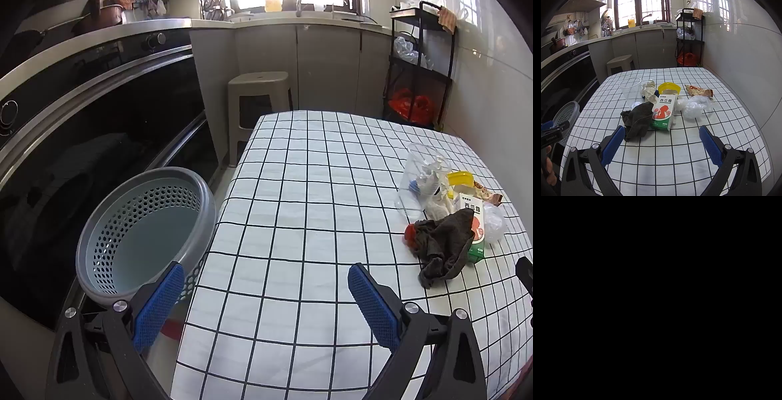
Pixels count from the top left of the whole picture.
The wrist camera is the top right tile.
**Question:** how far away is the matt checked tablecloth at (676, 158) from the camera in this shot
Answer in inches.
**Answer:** Approximately 6.9 inches.

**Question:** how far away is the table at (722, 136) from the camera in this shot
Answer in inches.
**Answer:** Approximately 7.9 inches.

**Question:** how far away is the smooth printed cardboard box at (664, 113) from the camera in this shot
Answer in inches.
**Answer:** Approximately 9.1 inches.

